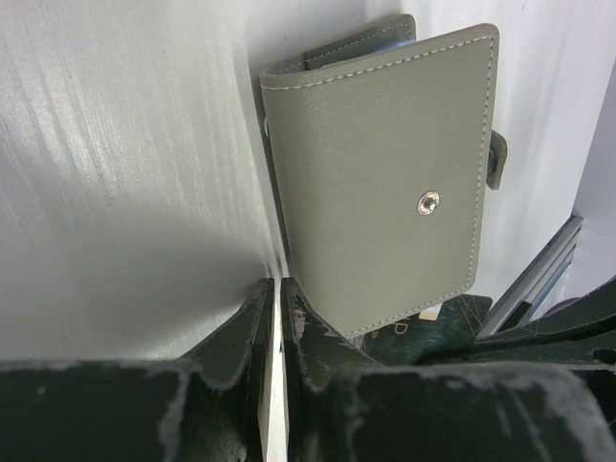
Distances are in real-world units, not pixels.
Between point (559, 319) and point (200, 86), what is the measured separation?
0.207m

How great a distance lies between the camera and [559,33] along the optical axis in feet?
0.962

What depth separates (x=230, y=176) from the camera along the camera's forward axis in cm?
12.3

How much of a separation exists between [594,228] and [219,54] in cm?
66.0

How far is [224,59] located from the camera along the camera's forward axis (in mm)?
110

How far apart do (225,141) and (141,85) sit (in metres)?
0.029

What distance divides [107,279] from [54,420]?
82 millimetres

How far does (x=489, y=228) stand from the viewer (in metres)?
0.315

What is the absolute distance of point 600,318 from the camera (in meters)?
0.208

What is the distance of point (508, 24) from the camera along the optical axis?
0.231 meters

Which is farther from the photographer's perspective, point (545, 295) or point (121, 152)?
point (545, 295)

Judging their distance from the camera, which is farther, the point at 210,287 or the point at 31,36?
the point at 210,287

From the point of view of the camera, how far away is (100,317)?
10.5 cm

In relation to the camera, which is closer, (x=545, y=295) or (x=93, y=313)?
(x=93, y=313)

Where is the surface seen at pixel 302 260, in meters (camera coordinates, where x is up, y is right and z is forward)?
(-0.010, -0.002, 0.143)

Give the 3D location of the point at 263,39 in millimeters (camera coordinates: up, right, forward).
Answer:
(54, -13, 117)

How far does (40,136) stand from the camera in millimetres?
83
